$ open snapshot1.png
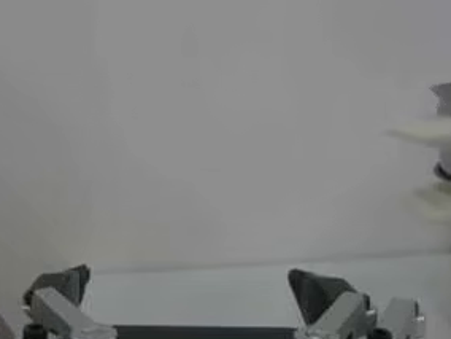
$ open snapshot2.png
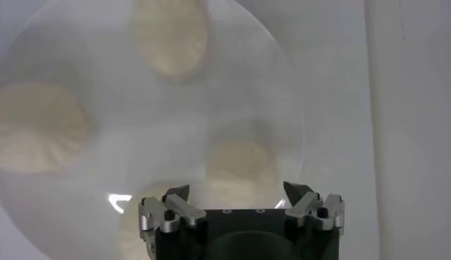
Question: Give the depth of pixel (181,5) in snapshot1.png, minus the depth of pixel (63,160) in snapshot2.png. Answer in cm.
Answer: 43.6 cm

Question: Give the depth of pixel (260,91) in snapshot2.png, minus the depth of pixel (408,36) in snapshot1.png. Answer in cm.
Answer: -37.3 cm

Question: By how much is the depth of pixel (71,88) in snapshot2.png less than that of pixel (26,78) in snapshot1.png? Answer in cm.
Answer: 46.8 cm

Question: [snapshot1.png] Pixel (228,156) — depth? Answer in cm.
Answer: about 69.5 cm

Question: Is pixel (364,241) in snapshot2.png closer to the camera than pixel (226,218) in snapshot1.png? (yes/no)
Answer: yes

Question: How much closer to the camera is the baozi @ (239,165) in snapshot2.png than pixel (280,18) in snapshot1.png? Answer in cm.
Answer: 37.8 cm

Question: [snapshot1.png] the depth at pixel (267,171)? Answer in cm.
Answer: about 69.4 cm

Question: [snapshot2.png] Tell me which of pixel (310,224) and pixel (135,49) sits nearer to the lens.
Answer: pixel (310,224)

